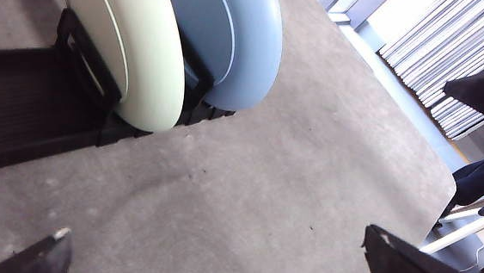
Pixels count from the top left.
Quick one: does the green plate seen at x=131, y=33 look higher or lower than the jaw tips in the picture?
higher
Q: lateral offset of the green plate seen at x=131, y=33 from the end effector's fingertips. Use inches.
2.5 inches to the left
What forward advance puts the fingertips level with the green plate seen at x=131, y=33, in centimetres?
around 18.6 centimetres
